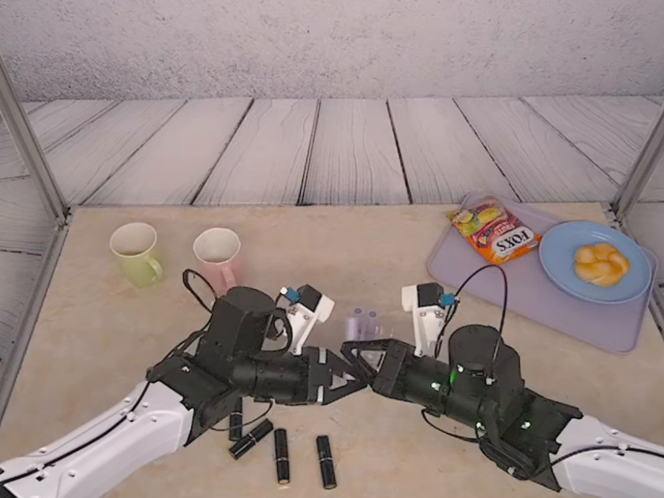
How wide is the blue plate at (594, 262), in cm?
19.7
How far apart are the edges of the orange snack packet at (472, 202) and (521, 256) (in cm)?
14.4
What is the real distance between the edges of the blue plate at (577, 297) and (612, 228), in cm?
19.2
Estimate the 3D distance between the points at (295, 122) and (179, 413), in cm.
68.2
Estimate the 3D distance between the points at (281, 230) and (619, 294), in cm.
63.7
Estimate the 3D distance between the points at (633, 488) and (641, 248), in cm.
72.0
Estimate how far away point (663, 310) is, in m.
1.12
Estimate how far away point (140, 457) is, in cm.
54.4
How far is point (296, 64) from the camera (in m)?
1.02
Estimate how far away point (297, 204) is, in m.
1.27
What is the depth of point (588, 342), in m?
1.02
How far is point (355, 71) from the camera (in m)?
1.04
